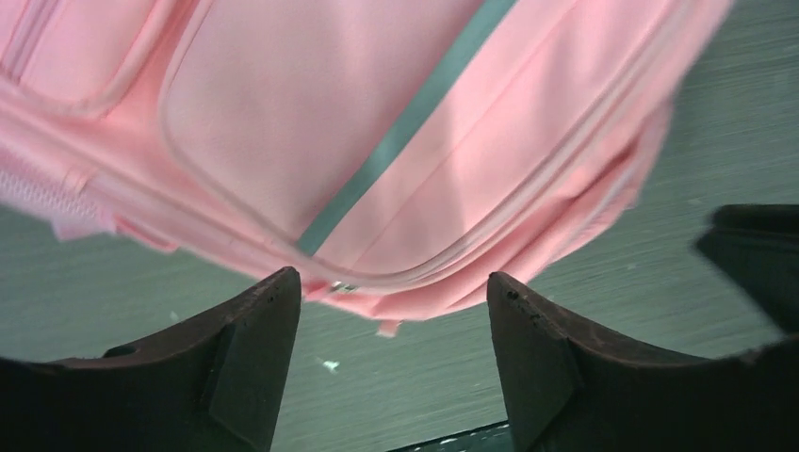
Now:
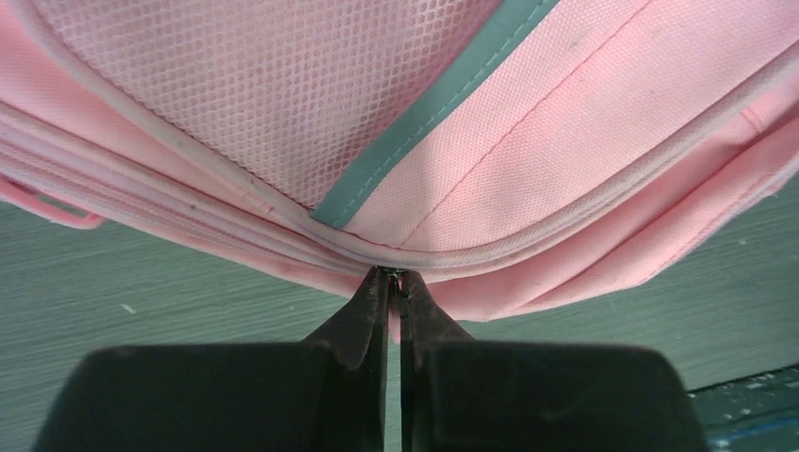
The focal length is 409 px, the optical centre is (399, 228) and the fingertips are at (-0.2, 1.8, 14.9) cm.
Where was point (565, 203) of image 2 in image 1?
[452, 242]
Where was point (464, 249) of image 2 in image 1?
[392, 273]
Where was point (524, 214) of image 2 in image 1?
[428, 249]
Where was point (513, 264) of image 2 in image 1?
[426, 285]
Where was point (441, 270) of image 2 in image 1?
[378, 283]
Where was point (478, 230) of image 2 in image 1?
[400, 260]
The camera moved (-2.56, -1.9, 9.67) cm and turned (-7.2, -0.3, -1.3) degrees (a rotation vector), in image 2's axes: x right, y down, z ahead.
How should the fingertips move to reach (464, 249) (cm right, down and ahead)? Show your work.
Match in image 1: (392, 273)
Lens distortion: small
Without the rotation = (392, 273) rotated by (7.2, 0.3, 1.3) degrees = (394, 221)
Shift in x = 394 - 464 = -70 px
Pixels from centre = 394 - 399 = -5 px
Depth = (focal length * move right - pixels from centre * move ahead) / shift = (409 * (-2.56) - (-5) * 9.67) / (-70) = (-1047.04 - (-48.35)) / (-70) = -998.69 / (-70) = 14.3 cm
Right of the camera = (x - centre x) * depth / focal length = (464 - 399) * 14.3 / 409 = 2.3 cm
Down from the camera = (y - centre y) * depth / focal length = (249 - 228) * 14.3 / 409 = 0.7 cm
From the fingertips = (right, down, depth) - fingertips = (2.3, 0.7, 14.3) - (-0.2, 1.8, 14.9) = (2.5, -1.1, -0.6) cm
Would the fingertips close on that exact spot? maybe
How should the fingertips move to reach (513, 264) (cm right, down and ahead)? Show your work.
Match in image 1: (426, 285)
Lens distortion: small
Without the rotation = (426, 285) rotated by (7.2, 0.3, 1.3) degrees = (427, 234)
Shift in x = 427 - 513 = -86 px
Pixels from centre = 427 - 399 = 28 px
Depth = (focal length * move right - pixels from centre * move ahead) / shift = (409 * (-2.56) - 28 * 9.67) / (-86) = (-1047.04 - 270.76) / (-86) = -1317.8 / (-86) = 15.3 cm
Right of the camera = (x - centre x) * depth / focal length = (513 - 399) * 15.3 / 409 = 4.3 cm
Down from the camera = (y - centre y) * depth / focal length = (264 - 228) * 15.3 / 409 = 1.3 cm
From the fingertips = (right, down, depth) - fingertips = (4.3, 1.3, 15.3) - (-0.2, 1.8, 14.9) = (4.5, -0.5, 0.4) cm
Would the fingertips close on that exact spot? maybe
